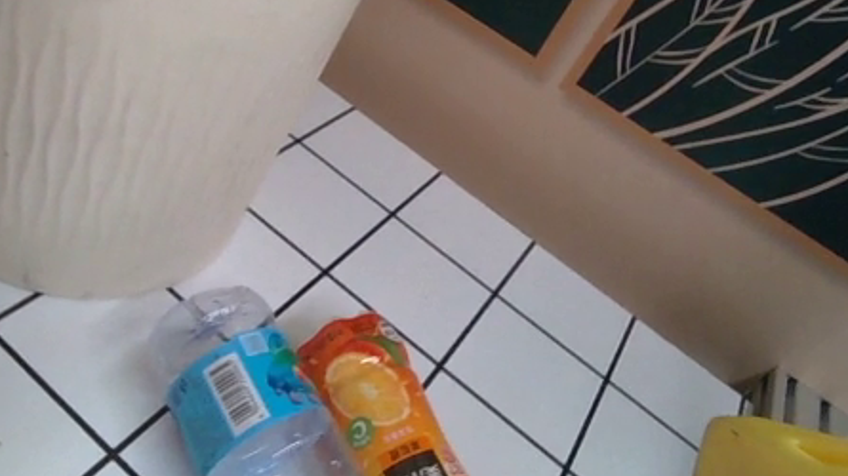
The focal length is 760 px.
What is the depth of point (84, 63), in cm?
31.6
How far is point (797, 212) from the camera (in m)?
0.590
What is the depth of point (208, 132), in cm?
36.5
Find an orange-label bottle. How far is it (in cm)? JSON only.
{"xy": [359, 364], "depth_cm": 40.4}
